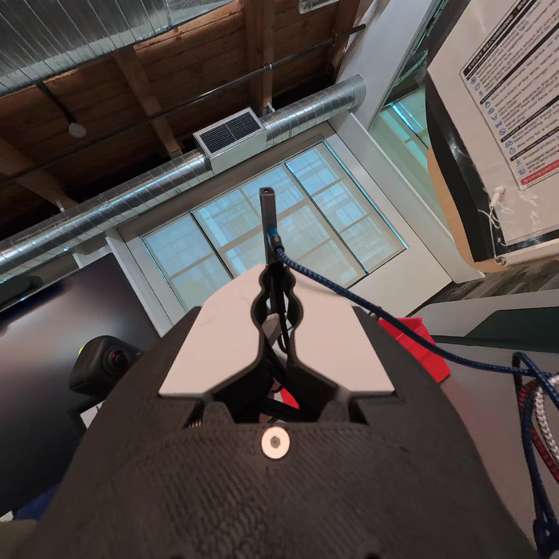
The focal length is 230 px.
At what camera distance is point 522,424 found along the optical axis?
123 millimetres

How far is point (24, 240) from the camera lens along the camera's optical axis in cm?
212.8

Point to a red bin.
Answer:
(412, 345)

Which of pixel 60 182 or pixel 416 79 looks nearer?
pixel 60 182

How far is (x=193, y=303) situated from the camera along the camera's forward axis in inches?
116.02

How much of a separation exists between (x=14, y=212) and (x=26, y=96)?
1252 millimetres

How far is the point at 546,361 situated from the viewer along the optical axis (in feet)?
0.999

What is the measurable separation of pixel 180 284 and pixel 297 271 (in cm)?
313.9

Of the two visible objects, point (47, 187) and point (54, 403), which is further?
point (47, 187)

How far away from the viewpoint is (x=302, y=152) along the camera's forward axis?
3531 millimetres

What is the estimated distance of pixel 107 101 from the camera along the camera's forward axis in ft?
7.051

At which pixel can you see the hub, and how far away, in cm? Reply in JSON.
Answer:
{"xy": [266, 208], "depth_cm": 12.6}

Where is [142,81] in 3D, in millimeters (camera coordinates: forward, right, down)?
(1922, -1125, -1621)

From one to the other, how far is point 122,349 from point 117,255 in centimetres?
284.6

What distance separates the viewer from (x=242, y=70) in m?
2.641

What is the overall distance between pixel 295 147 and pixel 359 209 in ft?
4.292

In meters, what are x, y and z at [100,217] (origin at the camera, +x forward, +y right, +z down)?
(2.286, -1.750, -0.603)

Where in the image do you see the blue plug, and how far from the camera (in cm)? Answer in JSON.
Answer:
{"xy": [271, 234], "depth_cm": 13.0}

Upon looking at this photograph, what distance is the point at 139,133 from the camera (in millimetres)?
2543
